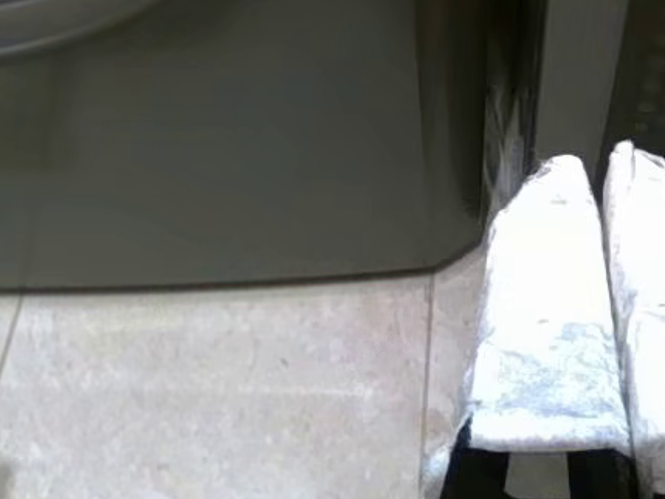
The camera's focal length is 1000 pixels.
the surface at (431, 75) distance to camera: 638 mm
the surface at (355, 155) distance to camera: 707 mm
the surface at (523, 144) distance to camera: 717 mm
